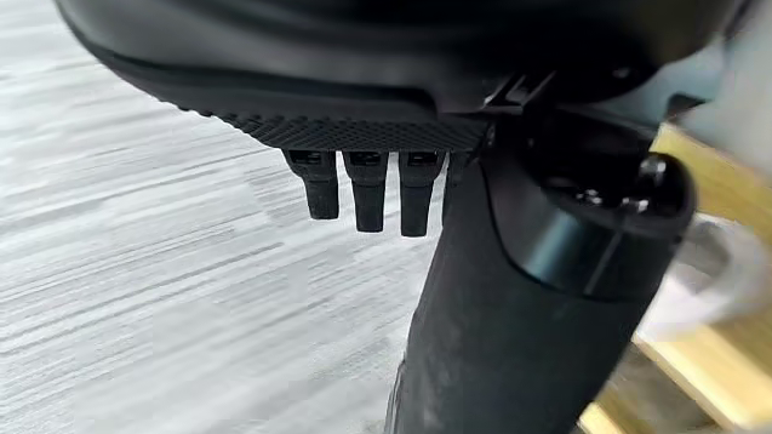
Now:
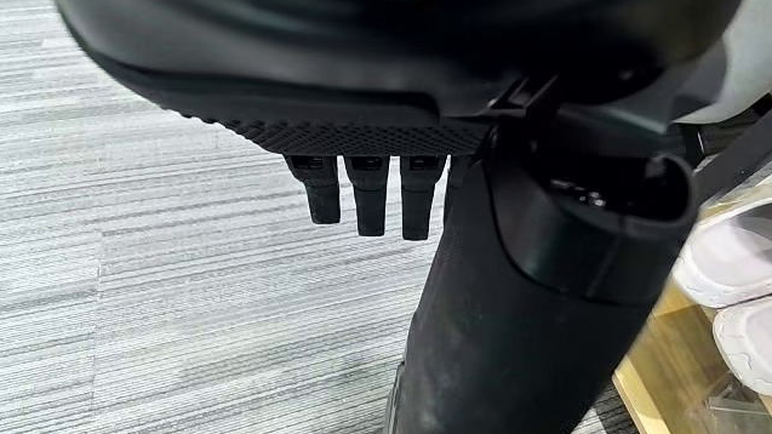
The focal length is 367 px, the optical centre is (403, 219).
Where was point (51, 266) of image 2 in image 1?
out of view
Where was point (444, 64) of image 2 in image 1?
on the gripper
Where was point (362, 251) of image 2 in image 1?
[301, 300]
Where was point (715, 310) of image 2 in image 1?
hidden
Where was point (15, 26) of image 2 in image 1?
out of view
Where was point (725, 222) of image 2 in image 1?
hidden
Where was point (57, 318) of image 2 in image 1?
out of view
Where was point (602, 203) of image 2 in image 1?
on the gripper
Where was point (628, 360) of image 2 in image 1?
hidden
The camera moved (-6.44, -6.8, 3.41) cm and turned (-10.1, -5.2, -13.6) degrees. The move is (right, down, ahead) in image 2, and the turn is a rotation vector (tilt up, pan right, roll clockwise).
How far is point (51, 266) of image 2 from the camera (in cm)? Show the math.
Same point in image 1: out of view, so can't triangulate
Depth by eye ~ 55.4 cm
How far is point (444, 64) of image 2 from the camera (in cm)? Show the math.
Same point in image 1: it moves with the camera, so can't triangulate
Depth by eye ~ 5.1 cm
